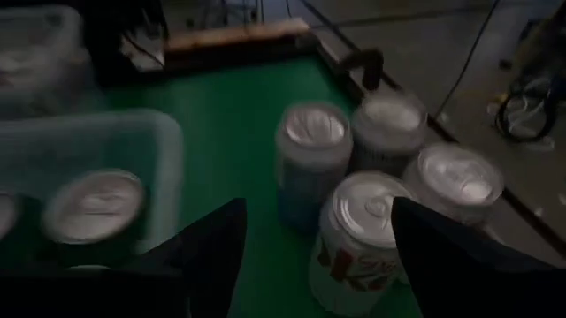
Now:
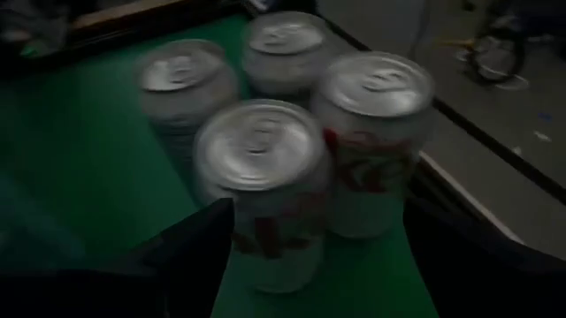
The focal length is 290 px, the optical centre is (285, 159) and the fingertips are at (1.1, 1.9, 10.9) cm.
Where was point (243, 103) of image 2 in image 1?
[367, 174]
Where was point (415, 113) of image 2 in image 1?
[485, 205]
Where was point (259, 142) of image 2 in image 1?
[378, 209]
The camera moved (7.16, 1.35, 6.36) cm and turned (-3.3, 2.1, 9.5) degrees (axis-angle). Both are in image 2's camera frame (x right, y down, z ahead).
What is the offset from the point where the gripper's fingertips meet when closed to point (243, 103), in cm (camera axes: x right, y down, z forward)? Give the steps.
In image 1: (367, 174)
Lens distortion: small
Without the rotation = (367, 174) rotated by (3.3, -2.1, -9.5) degrees = (356, 145)
Shift in x = 356 − 243 = 113 px
Pixels from centre = 356 − 285 = 71 px
Depth = (focal length × move right − pixels from centre × move ahead) / shift = (290 × 7.16 − 71 × 6.36) / 113 = (2076.4 − 451.56) / 113 = 1624.84 / 113 = 14.4 cm
Right of the camera = (x − centre x) × depth / focal length = (243 − 285) × 14.4 / 290 = -2.1 cm
Down from the camera = (y − centre y) × depth / focal length = (103 − 159) × 14.4 / 290 = -2.8 cm
From the fingertips = (right, down, depth) − fingertips = (-2.1, -2.8, 14.4) − (1.1, 1.9, 10.9) = (-3.2, -4.7, 3.5) cm
If I closed now, would that point be between the fingertips? no
